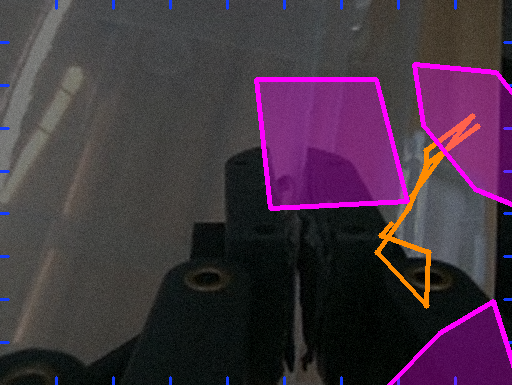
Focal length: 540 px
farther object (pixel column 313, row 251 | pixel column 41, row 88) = pixel column 41, row 88
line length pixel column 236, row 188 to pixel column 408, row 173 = 0.100 metres
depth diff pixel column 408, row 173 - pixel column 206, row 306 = 0.116 metres
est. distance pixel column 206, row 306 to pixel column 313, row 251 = 0.028 metres
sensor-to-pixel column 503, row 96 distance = 0.425 metres
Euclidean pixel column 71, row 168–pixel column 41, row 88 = 0.039 metres
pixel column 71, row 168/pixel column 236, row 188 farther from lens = pixel column 71, row 168
